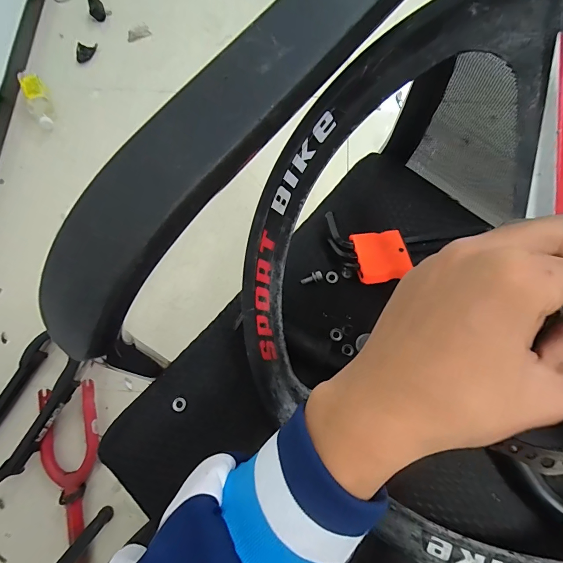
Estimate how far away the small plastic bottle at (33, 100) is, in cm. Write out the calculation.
Edges: (23, 72), (49, 129)
Actual size ≈ 17.3 cm
Size in the image = √((49 - 23)² + (129 - 72)²) = 63 px
Focal length ≈ 340 px
Depth = focal length × actual size / size in the image = 340 × 17.3 / 63 = 93.4 cm
